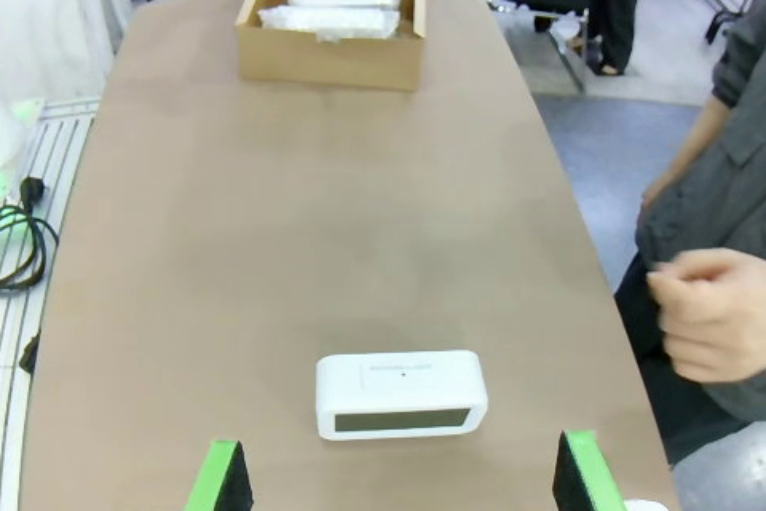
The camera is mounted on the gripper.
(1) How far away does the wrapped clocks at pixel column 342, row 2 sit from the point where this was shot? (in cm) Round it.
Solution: Approx. 74cm.
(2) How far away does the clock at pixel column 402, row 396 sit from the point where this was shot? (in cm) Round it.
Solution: Approx. 44cm.
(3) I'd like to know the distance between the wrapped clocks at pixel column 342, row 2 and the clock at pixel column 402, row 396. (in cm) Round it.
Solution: Approx. 57cm.
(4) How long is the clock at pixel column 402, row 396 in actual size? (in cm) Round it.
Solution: Approx. 13cm.
